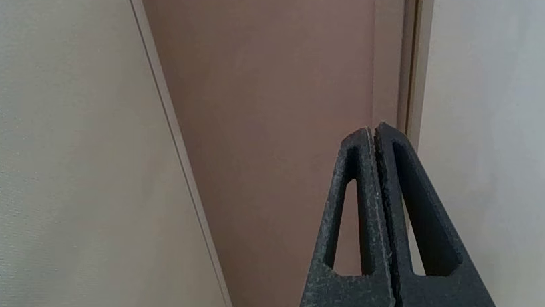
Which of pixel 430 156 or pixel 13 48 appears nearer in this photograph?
pixel 13 48

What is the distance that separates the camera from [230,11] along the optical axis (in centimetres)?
52.4

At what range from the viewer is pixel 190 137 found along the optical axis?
24.96 inches

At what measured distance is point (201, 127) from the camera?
0.622 metres

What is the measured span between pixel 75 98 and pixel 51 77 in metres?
0.027

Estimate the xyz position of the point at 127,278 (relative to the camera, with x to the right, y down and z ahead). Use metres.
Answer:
(-0.120, 0.105, 0.382)

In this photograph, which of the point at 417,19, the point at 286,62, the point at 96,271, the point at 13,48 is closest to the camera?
the point at 13,48

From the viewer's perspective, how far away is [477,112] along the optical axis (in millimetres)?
493

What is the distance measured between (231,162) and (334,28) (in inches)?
9.79

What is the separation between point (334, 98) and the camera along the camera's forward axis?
576 mm

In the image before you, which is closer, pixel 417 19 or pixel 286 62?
pixel 417 19

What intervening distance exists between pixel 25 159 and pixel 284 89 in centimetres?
35.2

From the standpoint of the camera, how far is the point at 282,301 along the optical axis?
2.725 ft

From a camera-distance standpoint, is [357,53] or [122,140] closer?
[122,140]

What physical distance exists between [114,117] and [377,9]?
30.8 centimetres

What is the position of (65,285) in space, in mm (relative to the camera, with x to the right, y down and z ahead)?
(-133, 86, 301)

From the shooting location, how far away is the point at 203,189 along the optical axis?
2.251ft

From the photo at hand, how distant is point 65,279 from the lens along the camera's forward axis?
11.86 inches

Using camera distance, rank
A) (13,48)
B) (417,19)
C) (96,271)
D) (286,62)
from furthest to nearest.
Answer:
(286,62) > (417,19) > (96,271) > (13,48)

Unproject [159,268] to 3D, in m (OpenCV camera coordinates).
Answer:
(-0.110, 0.114, 0.447)

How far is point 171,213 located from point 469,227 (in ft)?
1.356

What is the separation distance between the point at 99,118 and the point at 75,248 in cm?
10.3

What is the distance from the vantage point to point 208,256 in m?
0.609
